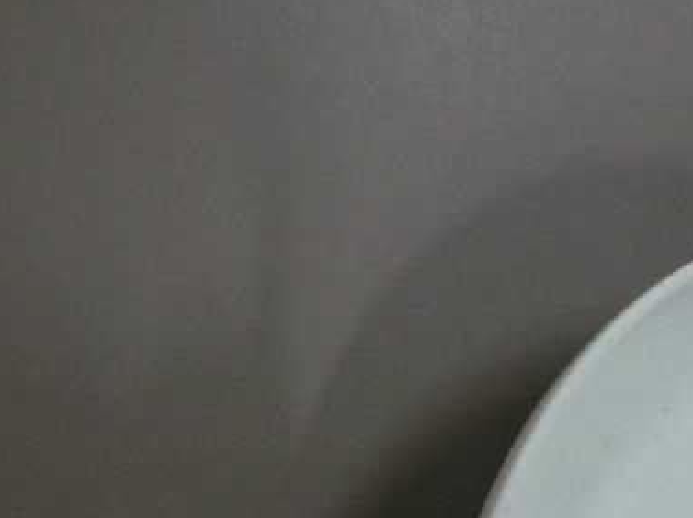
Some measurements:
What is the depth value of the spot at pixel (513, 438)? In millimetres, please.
Roughly 186 millimetres from the viewpoint.
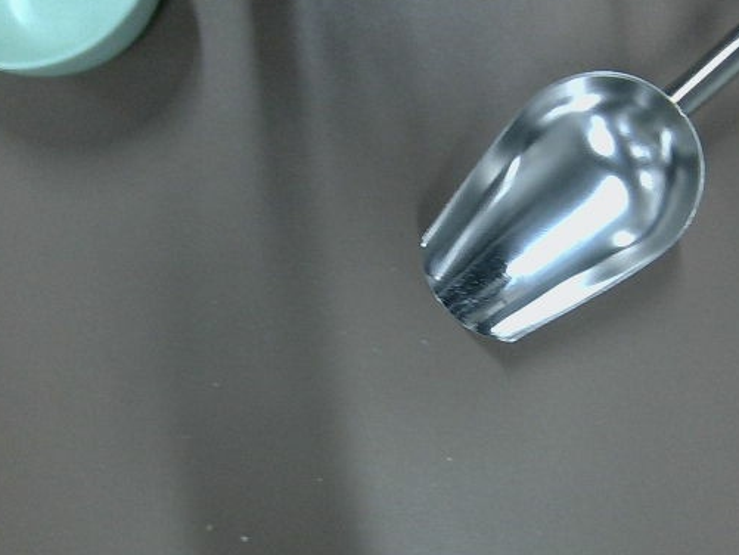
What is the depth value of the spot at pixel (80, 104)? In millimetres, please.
Roughly 386 millimetres from the viewpoint.
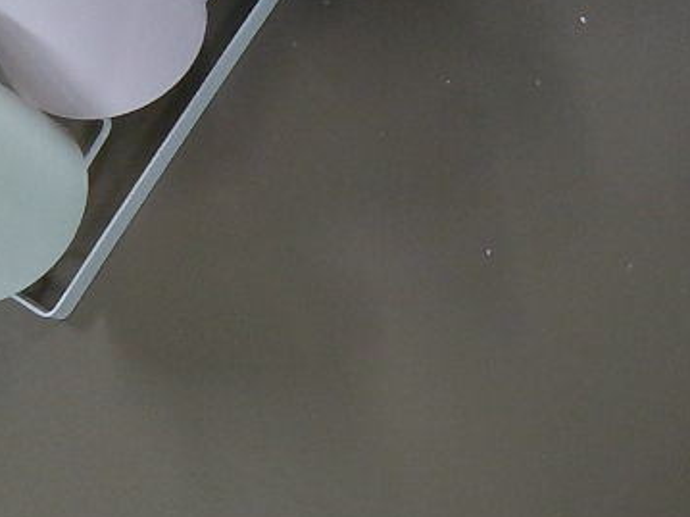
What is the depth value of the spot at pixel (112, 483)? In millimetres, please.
Roughly 381 millimetres from the viewpoint.
